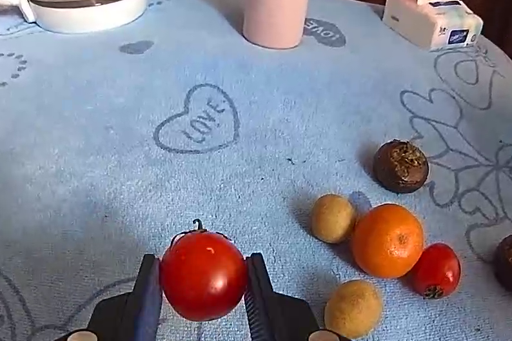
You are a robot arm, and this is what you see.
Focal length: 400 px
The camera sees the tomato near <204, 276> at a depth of 10.7 centimeters.
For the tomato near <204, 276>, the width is 2.7 centimeters.
